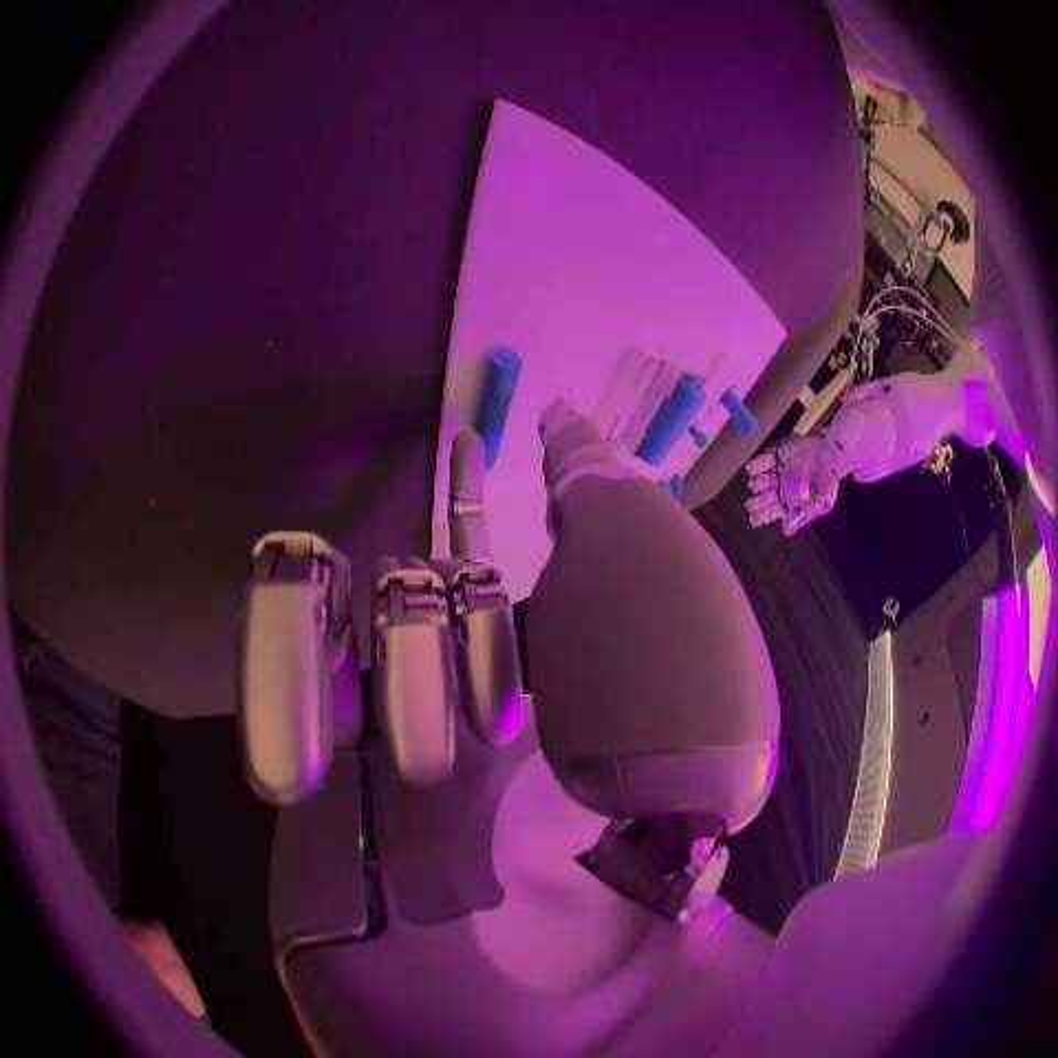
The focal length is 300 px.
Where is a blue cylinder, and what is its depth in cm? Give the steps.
Position in the image: (682, 406)
Edges: (644, 460), (698, 379)
Apparent size = √((698 − 644)² + (460 − 379)²) = 97 px
True size ≈ 6.2 cm
Distance from the camera = focal length × true size ÷ apparent size = 300 × 6.2 ÷ 97 = 19.2 cm
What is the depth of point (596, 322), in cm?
13.5
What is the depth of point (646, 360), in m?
0.17
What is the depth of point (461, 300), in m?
0.10
